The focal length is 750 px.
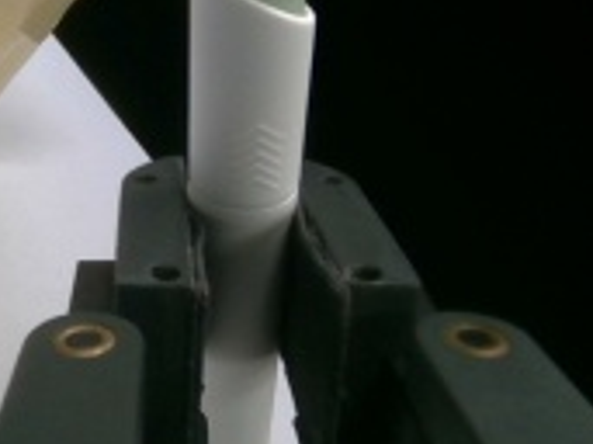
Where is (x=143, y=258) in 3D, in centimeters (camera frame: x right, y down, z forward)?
(-1.7, 0.4, 8.3)

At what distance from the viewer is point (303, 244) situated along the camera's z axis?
0.09 metres

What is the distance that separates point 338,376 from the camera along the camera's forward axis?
0.08 meters

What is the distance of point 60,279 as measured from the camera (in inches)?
13.69

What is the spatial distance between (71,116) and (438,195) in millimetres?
759

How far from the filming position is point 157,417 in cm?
8.2

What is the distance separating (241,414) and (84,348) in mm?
46

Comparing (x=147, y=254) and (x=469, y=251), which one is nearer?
(x=147, y=254)

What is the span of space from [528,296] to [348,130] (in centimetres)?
34.8

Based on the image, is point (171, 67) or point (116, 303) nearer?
point (116, 303)

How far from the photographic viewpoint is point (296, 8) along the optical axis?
8.4 centimetres

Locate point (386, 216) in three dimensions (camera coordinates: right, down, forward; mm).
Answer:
(130, -9, 1188)

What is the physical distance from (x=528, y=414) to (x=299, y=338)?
3.5cm

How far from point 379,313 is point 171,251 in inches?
0.92

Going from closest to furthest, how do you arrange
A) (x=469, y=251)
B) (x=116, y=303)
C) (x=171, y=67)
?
(x=116, y=303) → (x=469, y=251) → (x=171, y=67)

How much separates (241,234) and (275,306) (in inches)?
0.52

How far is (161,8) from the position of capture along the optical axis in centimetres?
130.6

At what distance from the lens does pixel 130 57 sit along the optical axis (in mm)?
1338

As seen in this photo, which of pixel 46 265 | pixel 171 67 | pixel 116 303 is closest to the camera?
pixel 116 303

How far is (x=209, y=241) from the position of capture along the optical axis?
96 millimetres

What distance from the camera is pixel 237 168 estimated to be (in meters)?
0.09

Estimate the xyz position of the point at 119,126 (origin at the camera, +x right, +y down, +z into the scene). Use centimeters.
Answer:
(-13.0, -7.0, 53.8)
